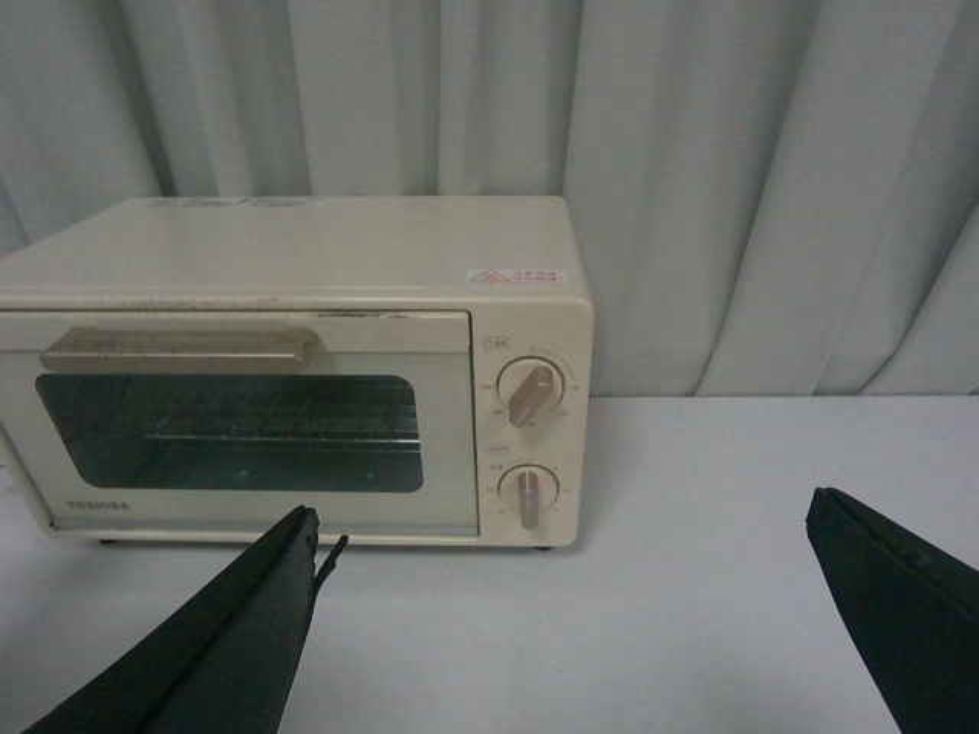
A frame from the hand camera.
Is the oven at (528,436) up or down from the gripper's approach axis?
down
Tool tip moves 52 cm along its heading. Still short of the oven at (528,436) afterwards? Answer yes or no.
no
